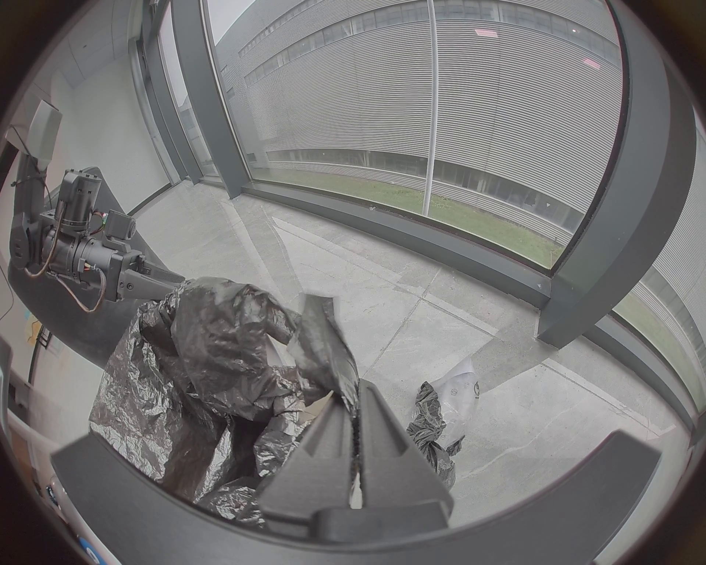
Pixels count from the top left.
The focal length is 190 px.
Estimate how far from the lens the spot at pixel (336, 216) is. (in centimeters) About 58.6 cm from the camera.
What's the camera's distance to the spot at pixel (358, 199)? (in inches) Maybe 22.8 in.
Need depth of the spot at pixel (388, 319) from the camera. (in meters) 0.358 m from the camera.
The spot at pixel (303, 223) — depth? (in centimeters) Close to 62.9 cm.
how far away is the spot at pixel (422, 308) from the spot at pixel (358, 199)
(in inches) Best guess: 15.8 in.
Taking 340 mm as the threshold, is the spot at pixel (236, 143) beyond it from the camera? Yep
